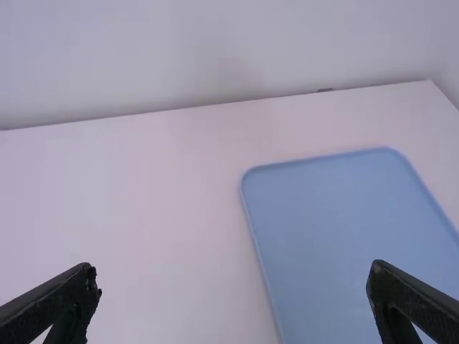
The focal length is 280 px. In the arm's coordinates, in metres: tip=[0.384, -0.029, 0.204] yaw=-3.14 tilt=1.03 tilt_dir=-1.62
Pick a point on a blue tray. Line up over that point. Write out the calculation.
Blue tray: pixel (327, 215)
Spot straight below the gripper: (215, 331)
Offset right in the picture ≈ 0.149 m
Offset up in the picture ≈ 0.139 m
Picture right, in the arm's axes = (cos(yaw), sin(yaw)) = (cos(-3.14), sin(-3.14)) = (-1.000, -0.002)
Picture up, in the arm's axes = (-sin(yaw), cos(yaw)) = (0.002, -1.000)
Move = offset right · picture right + offset up · picture up = 0.149 · (-1.000, -0.002) + 0.139 · (0.002, -1.000) = (-0.149, -0.139) m
Goal = tip + move = (0.384, -0.029) + (-0.149, -0.139) = (0.235, -0.168) m
Distance to move = √((-0.149)² + (-0.139)²) = 0.204 m
Lined up before the move (within 0.02 m)? 0.204 ≥ 0.02, so no
